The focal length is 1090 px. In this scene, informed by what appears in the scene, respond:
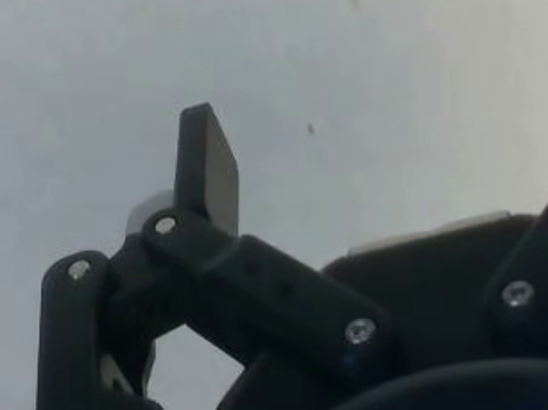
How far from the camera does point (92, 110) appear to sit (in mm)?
492

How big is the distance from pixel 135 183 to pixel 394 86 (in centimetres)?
13.4

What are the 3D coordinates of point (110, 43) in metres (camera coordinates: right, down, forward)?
(-0.070, -0.069, 0.467)

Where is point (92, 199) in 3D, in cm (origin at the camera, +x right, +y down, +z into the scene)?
(-8.8, -0.3, 52.9)

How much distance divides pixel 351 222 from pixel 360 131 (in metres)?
0.057

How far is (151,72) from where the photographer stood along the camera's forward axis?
0.475 metres

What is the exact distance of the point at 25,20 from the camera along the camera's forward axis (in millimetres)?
461

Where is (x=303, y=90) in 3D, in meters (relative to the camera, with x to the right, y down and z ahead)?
(0.013, -0.050, 0.477)

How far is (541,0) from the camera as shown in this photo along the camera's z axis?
0.440 metres

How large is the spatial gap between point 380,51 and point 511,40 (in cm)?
5.4

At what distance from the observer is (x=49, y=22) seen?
46.1cm

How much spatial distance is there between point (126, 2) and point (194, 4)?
0.093 feet

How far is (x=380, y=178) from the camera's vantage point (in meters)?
0.508

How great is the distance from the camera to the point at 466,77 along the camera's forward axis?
46.8 centimetres

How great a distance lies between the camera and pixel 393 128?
48.8 cm

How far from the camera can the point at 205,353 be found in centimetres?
60.1
